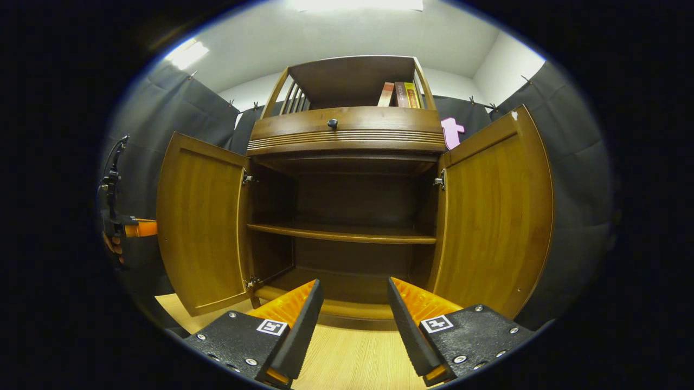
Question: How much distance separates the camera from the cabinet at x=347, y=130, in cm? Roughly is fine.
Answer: 41 cm

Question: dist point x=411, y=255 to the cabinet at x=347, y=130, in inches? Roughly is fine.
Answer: 25 in

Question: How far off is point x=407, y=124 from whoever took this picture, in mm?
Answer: 388 mm

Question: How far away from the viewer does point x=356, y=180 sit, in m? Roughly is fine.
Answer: 0.82 m

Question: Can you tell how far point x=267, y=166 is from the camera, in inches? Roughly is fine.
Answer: 22 in

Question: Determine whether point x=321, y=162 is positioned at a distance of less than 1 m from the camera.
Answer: yes

